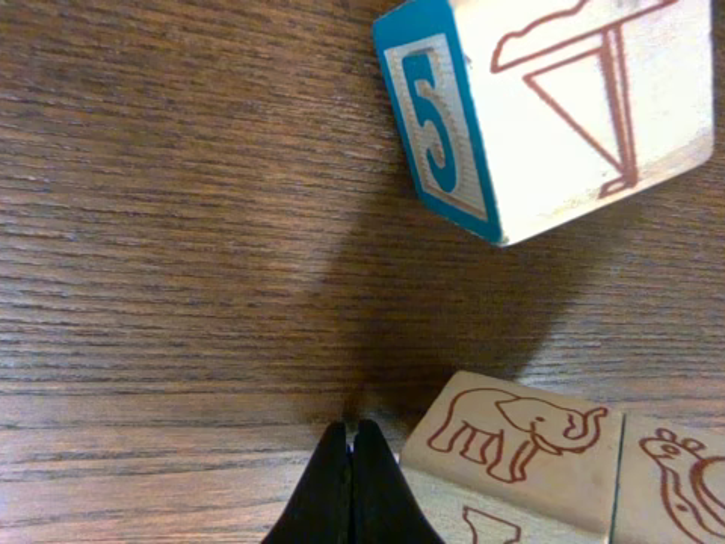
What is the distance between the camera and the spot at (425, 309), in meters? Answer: 0.095 m
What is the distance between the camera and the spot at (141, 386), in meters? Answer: 0.086 m
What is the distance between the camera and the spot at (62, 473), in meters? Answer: 0.088 m
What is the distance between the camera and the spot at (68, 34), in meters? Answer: 0.066 m
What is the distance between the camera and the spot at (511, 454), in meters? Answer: 0.079 m
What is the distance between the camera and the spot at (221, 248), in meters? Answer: 0.082 m
